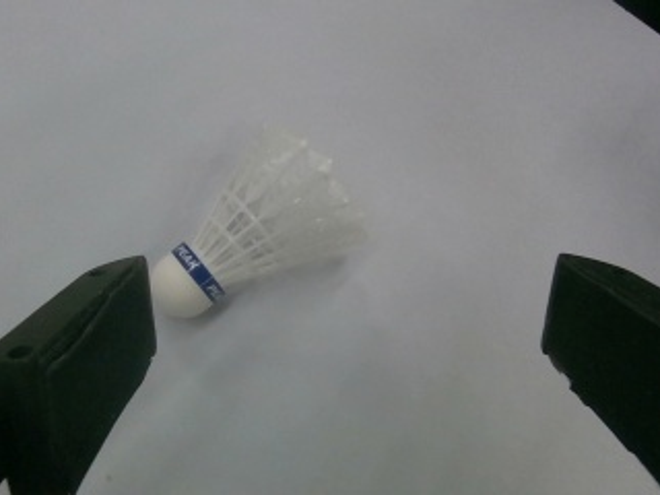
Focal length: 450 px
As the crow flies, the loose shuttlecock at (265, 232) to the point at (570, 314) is 102 millimetres.
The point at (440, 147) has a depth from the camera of 258 millimetres.
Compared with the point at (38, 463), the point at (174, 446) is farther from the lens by 95 millimetres.
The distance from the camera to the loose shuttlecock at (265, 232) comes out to 160 millimetres.
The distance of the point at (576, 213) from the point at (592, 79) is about 127 millimetres.
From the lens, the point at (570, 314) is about 87 millimetres away.
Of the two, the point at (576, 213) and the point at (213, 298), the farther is the point at (576, 213).
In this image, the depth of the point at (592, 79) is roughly 329 millimetres.
